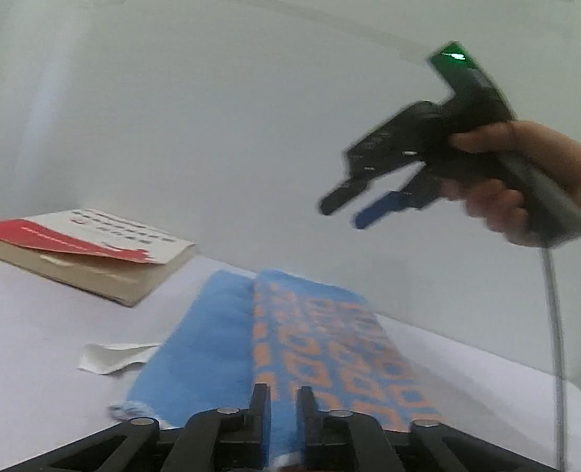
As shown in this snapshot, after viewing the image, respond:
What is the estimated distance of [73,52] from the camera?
20.71 inches

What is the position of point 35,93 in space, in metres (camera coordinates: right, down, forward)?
(-0.421, -0.258, 0.538)

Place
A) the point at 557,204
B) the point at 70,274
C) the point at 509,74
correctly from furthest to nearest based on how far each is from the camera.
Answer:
the point at 509,74 → the point at 70,274 → the point at 557,204

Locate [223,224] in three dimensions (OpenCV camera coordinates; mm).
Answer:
(-94, -17, 550)

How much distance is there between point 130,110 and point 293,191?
271 mm

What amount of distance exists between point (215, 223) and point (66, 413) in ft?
1.27

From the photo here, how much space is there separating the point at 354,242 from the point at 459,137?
293mm

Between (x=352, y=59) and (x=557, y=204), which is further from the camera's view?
(x=352, y=59)

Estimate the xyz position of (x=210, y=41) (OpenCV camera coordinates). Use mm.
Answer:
(-111, -286, 518)

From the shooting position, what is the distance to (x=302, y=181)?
1.766ft

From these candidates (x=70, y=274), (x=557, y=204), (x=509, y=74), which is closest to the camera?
(x=557, y=204)

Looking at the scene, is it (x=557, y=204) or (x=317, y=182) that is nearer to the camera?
(x=557, y=204)

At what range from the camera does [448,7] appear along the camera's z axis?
492 mm

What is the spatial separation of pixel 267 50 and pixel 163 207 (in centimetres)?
26.8

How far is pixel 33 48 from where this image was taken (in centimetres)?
52.7

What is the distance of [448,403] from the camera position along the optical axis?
32.5cm

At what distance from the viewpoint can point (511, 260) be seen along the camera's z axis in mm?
532

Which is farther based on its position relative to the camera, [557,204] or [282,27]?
[282,27]

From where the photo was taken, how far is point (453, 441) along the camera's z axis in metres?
0.08

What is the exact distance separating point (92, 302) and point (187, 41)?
398 mm

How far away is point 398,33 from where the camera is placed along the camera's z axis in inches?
19.80

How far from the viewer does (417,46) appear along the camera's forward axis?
50.4cm

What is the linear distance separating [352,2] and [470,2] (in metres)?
0.19
